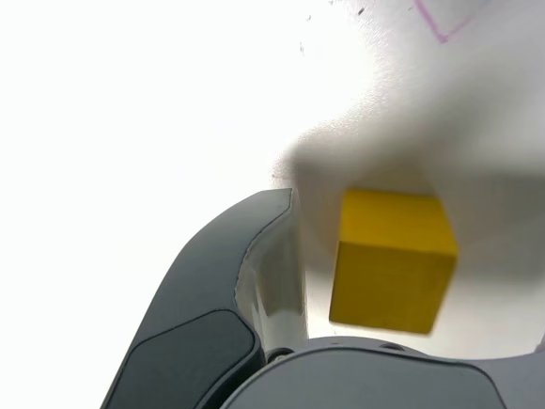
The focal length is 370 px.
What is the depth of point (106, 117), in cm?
15.4
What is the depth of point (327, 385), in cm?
5.6
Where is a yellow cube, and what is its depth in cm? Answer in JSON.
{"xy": [393, 259], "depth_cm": 12.5}
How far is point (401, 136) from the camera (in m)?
0.142
